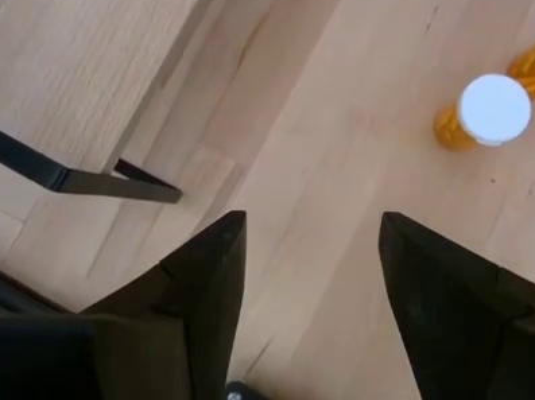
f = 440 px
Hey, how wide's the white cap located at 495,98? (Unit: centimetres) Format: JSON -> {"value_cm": 4.3}
